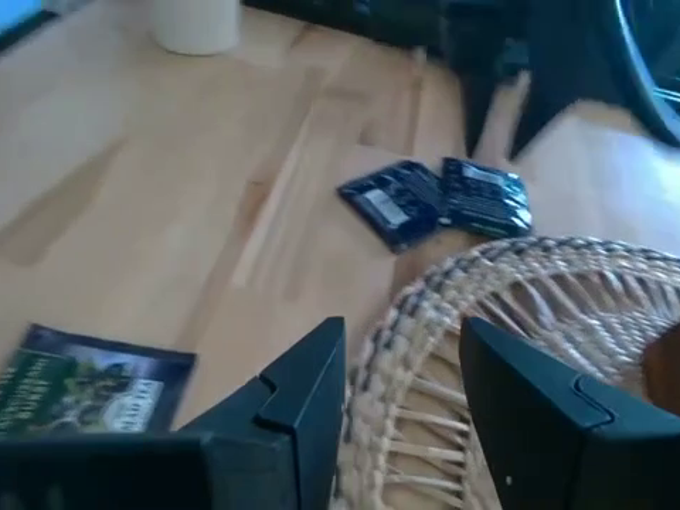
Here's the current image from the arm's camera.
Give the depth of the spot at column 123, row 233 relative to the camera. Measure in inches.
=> 10.3 inches
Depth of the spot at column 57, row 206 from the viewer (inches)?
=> 10.6 inches
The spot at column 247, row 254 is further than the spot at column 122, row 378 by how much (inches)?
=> 2.3 inches
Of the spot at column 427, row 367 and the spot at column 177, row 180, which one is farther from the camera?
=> the spot at column 177, row 180
